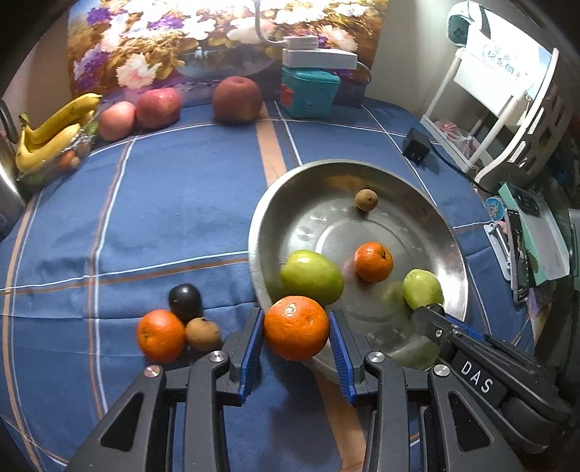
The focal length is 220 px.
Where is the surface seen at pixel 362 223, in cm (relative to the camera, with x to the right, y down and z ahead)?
(7.6, -3.5, 23.6)

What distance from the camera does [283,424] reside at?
0.135 m

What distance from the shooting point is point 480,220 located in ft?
0.985

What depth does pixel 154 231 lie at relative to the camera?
188 millimetres

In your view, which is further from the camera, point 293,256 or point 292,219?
point 292,219

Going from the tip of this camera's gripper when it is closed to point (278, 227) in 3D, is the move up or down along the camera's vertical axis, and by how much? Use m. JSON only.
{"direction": "up", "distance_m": 0.060}

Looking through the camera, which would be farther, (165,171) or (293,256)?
(165,171)

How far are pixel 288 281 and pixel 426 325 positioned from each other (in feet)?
0.356

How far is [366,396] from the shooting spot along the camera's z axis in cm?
6.1

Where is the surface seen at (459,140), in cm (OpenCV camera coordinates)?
(43.6, -30.2, 40.7)

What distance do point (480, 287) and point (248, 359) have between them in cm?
31.9

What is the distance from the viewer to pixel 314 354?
0.107 metres

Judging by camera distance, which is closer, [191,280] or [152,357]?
[152,357]

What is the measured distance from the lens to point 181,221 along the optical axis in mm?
197

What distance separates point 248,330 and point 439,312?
144 millimetres

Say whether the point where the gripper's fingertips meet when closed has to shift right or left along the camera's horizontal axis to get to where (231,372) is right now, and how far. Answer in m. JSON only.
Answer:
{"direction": "left", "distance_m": 0.022}

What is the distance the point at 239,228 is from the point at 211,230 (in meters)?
0.027

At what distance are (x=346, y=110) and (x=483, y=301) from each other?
410 mm

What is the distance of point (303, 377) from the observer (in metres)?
0.156

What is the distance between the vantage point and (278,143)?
271 mm

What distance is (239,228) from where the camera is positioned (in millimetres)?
203

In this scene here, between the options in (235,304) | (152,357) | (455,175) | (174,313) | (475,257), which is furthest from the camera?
(455,175)

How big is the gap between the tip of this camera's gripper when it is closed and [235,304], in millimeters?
63

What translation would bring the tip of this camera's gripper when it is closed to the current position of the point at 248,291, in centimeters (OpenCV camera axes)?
(-3.6, -0.5, 4.8)

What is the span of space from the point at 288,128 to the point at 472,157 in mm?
457

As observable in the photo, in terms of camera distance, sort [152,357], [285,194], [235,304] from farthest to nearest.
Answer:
1. [285,194]
2. [235,304]
3. [152,357]

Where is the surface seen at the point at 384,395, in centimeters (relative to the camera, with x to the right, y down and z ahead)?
(2.8, 4.3, 5.5)
